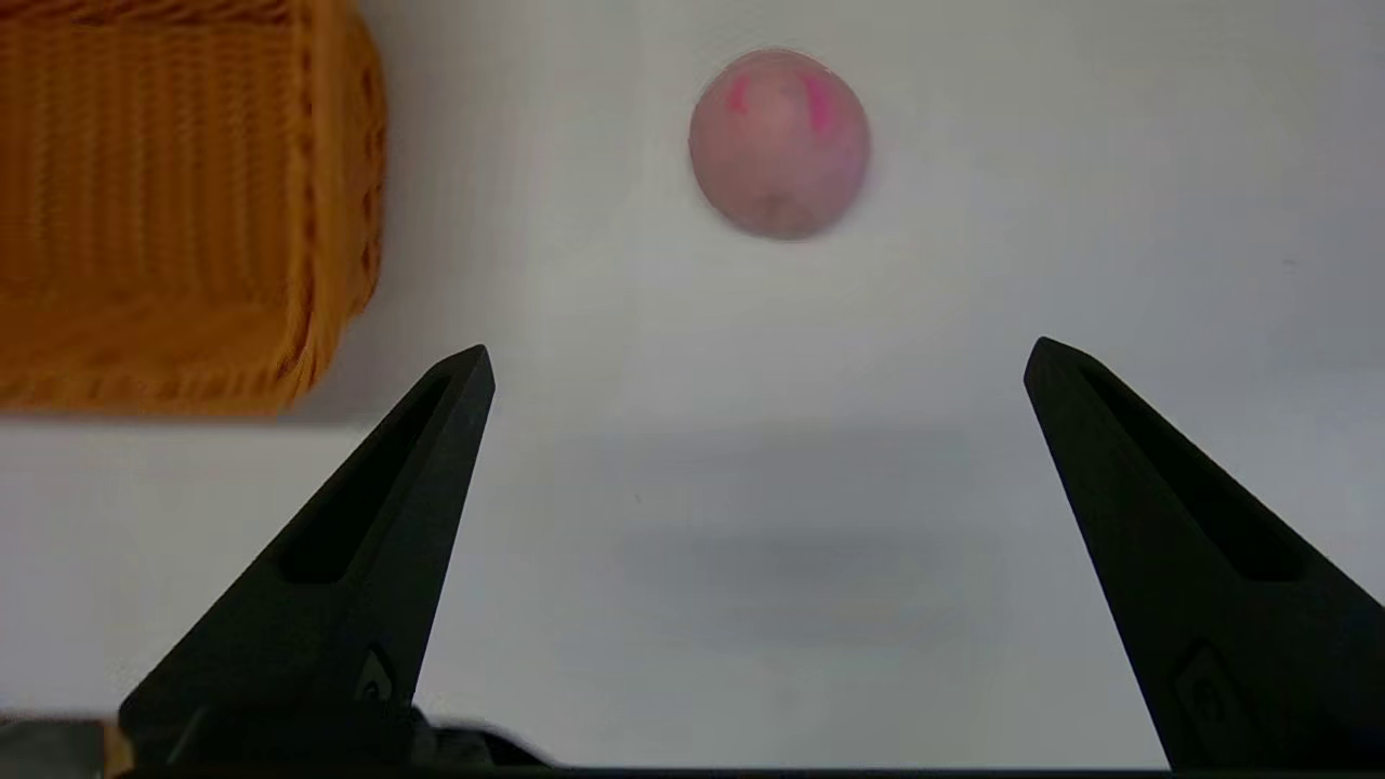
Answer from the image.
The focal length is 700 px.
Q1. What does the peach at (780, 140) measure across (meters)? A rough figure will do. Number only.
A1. 0.07

